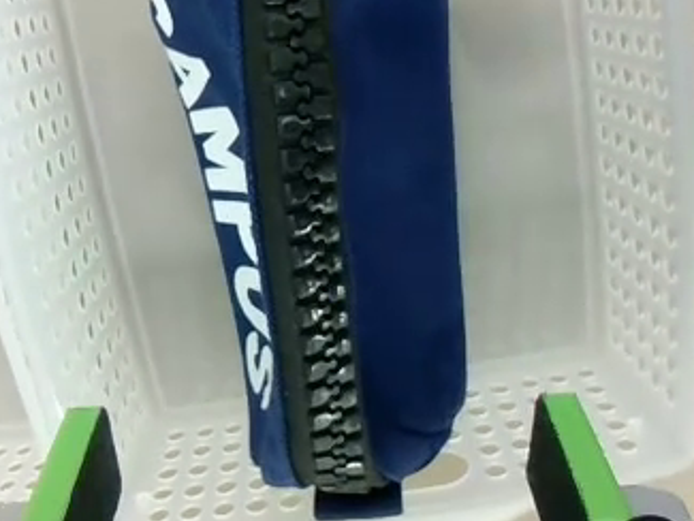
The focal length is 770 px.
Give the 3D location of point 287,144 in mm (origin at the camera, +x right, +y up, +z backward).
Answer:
(-14, 28, -182)

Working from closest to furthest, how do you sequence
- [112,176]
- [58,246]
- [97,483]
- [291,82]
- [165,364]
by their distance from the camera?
[97,483] → [291,82] → [58,246] → [112,176] → [165,364]

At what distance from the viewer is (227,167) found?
23.5cm

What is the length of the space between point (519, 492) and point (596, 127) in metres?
0.13

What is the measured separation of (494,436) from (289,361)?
0.346 feet

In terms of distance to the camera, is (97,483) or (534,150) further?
(534,150)

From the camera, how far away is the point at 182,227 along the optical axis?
0.944ft

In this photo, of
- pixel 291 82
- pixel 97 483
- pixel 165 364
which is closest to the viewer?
pixel 97 483

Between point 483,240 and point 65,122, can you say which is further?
point 483,240

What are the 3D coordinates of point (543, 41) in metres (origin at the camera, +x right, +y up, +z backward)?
(0.072, 0.079, -0.268)

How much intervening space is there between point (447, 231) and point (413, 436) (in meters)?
0.07

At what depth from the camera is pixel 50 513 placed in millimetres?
107

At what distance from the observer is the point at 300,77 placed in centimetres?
17.8

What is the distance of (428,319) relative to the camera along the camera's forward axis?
253 mm

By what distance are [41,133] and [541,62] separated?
0.583 ft

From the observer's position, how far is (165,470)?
0.936 ft

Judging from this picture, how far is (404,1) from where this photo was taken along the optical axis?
202mm

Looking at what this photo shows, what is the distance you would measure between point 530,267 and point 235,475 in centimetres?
13.7

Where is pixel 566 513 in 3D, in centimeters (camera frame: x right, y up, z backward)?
(3.4, -3.9, -11.2)

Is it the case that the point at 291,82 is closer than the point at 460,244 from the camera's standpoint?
Yes

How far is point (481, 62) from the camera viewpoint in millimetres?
270

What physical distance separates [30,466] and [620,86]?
26.9 centimetres

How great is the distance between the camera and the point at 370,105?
0.669ft
